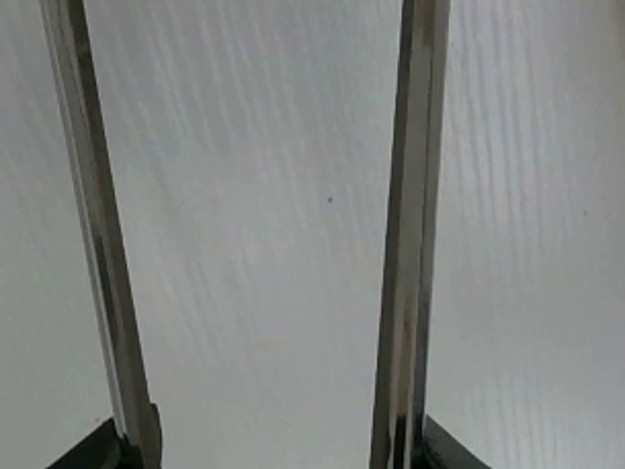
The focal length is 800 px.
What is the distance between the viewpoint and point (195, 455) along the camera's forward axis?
0.908ft

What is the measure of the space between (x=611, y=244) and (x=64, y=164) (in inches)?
7.05

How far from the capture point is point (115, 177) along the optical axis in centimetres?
23.7

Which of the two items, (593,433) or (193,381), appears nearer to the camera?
(193,381)

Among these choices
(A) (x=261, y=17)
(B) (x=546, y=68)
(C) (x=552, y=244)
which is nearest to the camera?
(A) (x=261, y=17)

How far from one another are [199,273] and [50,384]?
2.48 inches

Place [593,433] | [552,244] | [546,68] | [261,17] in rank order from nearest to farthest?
[261,17] < [546,68] < [552,244] < [593,433]

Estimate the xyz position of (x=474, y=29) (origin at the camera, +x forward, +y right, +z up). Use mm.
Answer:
(240, 46, 58)

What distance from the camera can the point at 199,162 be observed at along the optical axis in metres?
0.240

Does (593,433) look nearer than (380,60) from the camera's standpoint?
No

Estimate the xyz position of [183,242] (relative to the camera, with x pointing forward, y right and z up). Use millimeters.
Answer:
(248, -40, -3)

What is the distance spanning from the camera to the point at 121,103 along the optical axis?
0.230m

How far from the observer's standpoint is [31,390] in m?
0.256

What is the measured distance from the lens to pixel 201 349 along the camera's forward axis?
0.858ft

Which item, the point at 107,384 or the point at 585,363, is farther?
the point at 585,363

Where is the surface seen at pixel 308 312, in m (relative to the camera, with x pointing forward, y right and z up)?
(0.264, -0.002, -0.026)

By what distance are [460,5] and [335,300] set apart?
97mm

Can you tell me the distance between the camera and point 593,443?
30.6 centimetres

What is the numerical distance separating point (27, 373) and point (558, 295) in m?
0.181

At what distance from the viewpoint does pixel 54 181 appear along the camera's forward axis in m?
0.234

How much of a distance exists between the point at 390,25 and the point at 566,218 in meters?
0.088

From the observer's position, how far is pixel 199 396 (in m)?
0.268

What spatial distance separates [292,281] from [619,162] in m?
0.111
